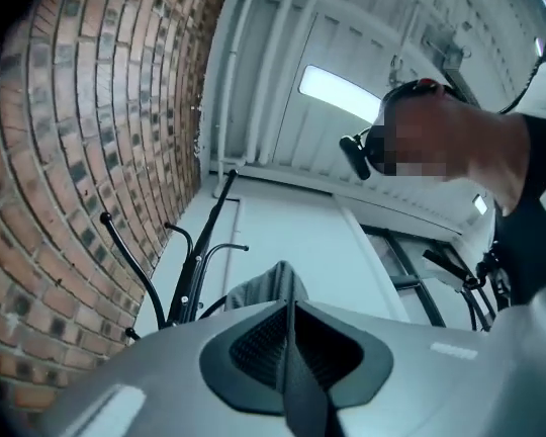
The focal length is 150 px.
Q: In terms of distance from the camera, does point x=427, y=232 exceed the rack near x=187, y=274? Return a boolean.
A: true
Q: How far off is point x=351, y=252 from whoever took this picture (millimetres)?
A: roughly 996 mm
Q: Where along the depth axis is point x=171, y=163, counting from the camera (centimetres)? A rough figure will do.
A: roughly 70 cm
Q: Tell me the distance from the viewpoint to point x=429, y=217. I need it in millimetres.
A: roughly 1974 mm
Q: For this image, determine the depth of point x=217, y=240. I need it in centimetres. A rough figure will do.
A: roughly 86 cm
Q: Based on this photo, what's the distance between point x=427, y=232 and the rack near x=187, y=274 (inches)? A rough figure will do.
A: roughly 145 in
